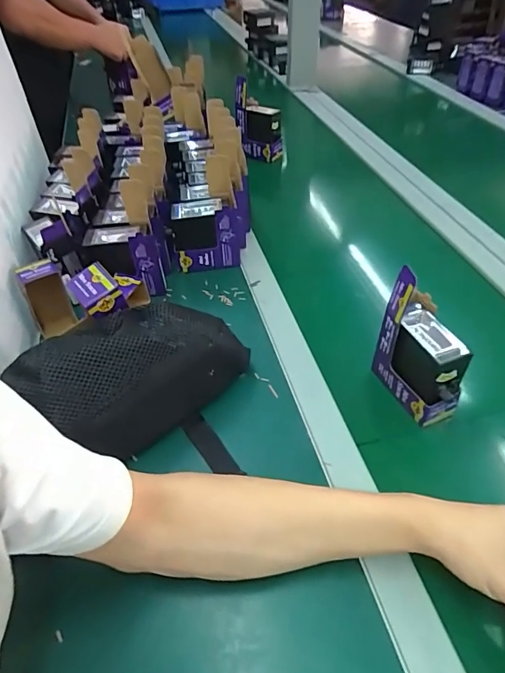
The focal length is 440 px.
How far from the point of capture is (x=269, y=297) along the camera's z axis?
0.66m

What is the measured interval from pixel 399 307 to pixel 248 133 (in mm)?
741

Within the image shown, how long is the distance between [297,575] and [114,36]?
1.45 m

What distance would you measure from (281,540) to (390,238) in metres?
1.41

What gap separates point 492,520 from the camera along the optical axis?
1.084ft

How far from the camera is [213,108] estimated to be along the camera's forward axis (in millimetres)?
805

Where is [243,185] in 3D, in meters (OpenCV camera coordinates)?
(-0.014, -0.243, 0.706)

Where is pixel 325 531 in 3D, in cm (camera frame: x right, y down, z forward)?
(5.7, 15.4, 34.6)

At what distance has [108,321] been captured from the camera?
18.12 inches

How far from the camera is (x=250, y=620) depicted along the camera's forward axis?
346 mm

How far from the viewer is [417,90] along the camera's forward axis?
143.2 cm

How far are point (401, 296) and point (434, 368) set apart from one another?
7.8 cm

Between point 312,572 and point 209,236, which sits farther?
point 209,236

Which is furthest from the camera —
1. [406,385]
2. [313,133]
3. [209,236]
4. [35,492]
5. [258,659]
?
[313,133]

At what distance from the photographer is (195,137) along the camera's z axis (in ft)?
2.81

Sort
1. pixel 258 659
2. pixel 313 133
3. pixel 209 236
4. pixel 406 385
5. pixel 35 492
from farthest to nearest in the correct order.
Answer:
pixel 313 133 → pixel 209 236 → pixel 406 385 → pixel 258 659 → pixel 35 492

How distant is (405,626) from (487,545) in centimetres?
8.9

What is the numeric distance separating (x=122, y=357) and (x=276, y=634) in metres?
0.27

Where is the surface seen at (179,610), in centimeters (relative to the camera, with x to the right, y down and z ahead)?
(-6.0, 22.3, 35.8)

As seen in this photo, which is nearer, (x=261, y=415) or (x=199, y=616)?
(x=199, y=616)

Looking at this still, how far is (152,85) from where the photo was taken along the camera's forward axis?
972mm

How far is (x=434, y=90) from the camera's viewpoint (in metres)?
1.39

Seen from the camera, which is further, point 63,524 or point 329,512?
point 329,512
